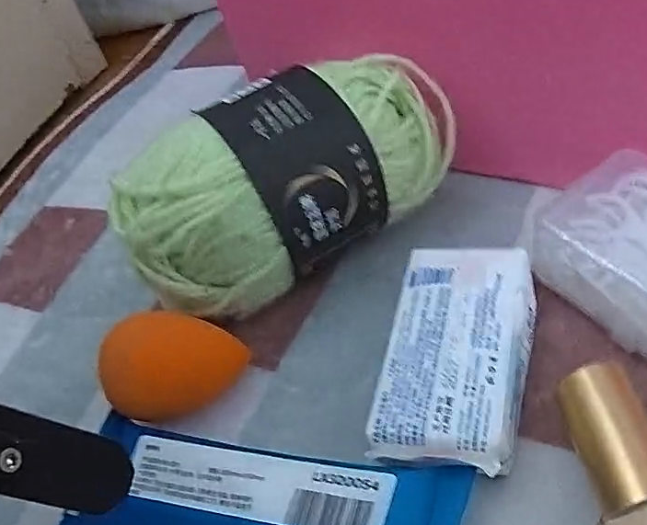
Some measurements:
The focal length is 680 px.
Say the depth of pixel (324, 315).
Answer:
26.3 centimetres
Can the camera see the pink box right now? Yes or no?
Answer:
yes
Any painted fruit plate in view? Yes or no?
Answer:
no
